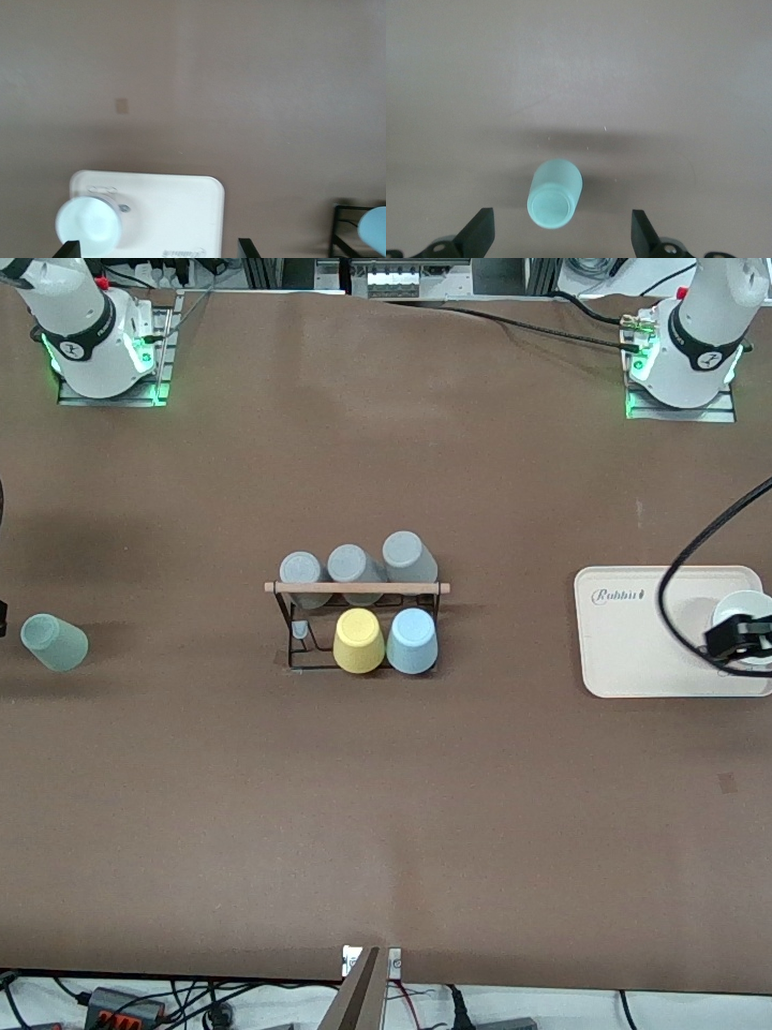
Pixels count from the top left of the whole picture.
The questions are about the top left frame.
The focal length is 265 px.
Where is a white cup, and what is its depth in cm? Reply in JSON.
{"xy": [89, 226], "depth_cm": 53.2}
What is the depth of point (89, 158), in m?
0.531
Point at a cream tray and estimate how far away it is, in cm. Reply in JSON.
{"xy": [175, 216], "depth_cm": 53.9}
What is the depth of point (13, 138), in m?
0.532
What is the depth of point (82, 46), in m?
0.502
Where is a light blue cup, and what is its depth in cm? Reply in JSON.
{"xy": [376, 228], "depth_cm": 42.4}
